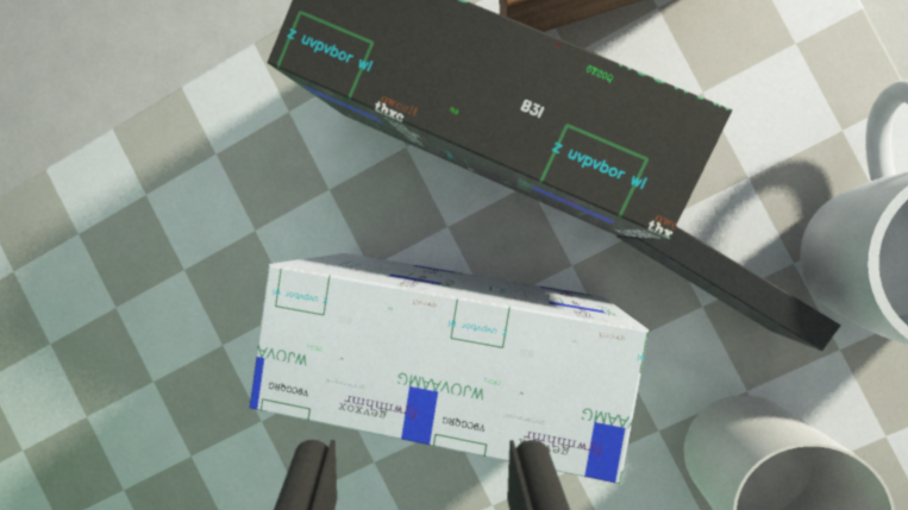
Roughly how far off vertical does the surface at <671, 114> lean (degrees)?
90°

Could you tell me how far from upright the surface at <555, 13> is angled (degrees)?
0°

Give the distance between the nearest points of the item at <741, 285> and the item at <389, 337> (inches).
1.2 in

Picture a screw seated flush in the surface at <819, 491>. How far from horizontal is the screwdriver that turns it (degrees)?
0°

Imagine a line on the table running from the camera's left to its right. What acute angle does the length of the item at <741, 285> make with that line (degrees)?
32°

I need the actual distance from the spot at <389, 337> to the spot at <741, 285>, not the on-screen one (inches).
6.2 in

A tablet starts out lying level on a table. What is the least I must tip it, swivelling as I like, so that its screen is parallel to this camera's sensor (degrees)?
6°

